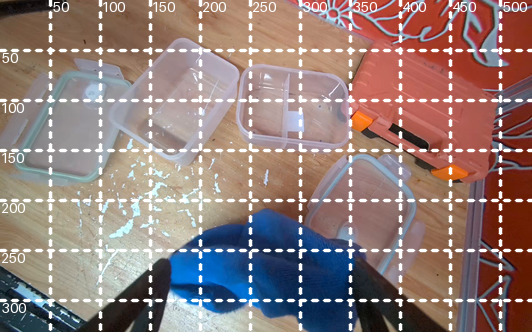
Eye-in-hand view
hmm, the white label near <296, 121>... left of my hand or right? Right, that's it.
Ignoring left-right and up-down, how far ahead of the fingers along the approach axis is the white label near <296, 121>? The white label near <296, 121> is 31.9 cm ahead.
